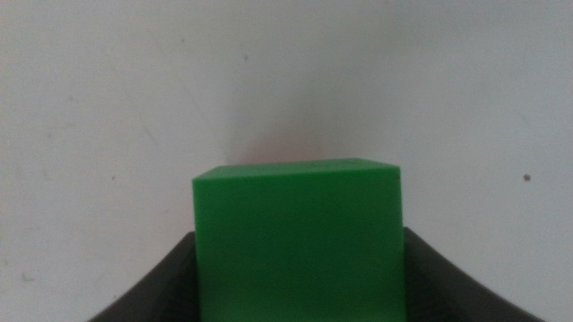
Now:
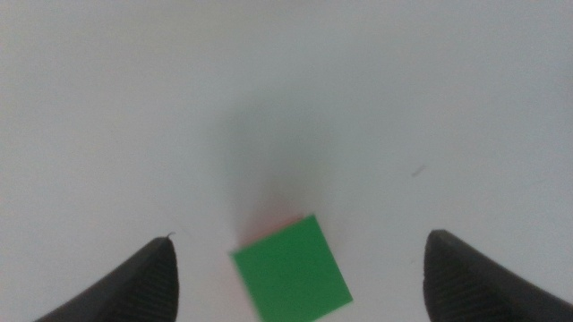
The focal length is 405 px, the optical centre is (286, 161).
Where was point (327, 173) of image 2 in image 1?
[395, 125]
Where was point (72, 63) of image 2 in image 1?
out of view
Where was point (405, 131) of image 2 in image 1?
[540, 104]
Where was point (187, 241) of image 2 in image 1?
[150, 146]
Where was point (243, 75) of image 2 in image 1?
out of view
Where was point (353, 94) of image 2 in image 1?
[488, 15]
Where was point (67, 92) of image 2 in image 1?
out of view
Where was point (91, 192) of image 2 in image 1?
[24, 16]
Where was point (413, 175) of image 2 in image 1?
[521, 177]
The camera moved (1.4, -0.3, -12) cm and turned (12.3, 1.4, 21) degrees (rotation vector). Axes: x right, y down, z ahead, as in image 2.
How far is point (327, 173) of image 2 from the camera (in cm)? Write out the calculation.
Match in image 1: (395, 125)
Lens distortion: small
With the camera's turn undone = (395, 125) rotated by (-12.3, -1.4, -21) degrees = (380, 176)
Disparity in x = 380 - 327 = 53 px
Pixels from centre = 380 - 286 = 94 px
Depth = (focal length * move right - pixels from centre * move ahead) / disparity = (405 * 1.4 - 94 * (-12)) / 53 = (567 - (-1128)) / 53 = 1695 / 53 = 32.0 cm
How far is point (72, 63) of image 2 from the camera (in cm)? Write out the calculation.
Match in image 1: out of view, so can't triangulate
Depth: about 32.1 cm
